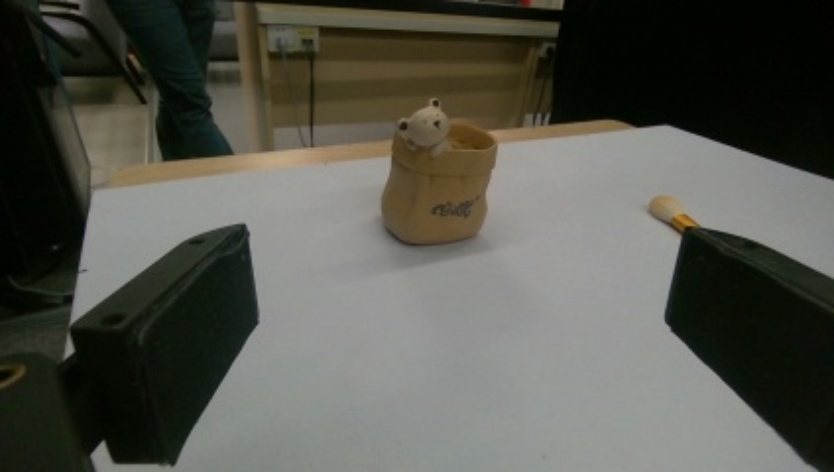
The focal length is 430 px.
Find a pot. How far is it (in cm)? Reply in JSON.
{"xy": [439, 183], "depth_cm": 30.1}
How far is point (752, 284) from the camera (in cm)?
7.6
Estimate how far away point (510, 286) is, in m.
0.295
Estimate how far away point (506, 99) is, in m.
1.989
